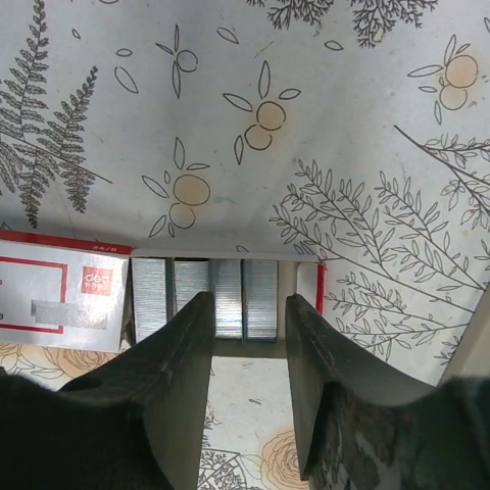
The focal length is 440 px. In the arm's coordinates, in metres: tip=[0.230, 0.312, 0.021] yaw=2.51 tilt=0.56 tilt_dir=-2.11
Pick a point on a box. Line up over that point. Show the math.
Box: at (7, 286)
Where the gripper would land: (250, 294)
Offset right in the picture ≈ -0.081 m
Offset up in the picture ≈ 0.006 m
Picture right, in the arm's axes = (cos(yaw), sin(yaw)) = (cos(2.51), sin(2.51)) = (-0.807, 0.590)
Picture up, in the arm's axes = (-sin(yaw), cos(yaw)) = (-0.590, -0.807)
Move = offset right × picture right + offset up × picture up = -0.081 × (-0.807, 0.590) + 0.006 × (-0.590, -0.807) = (0.062, -0.053) m
New position = tip + move = (0.230, 0.312) + (0.062, -0.053) = (0.292, 0.259) m
Distance to move = √(0.062² + (-0.053)²) = 0.082 m
Lined up before moving (within 0.02 m)? 0.082 ≥ 0.02, so no
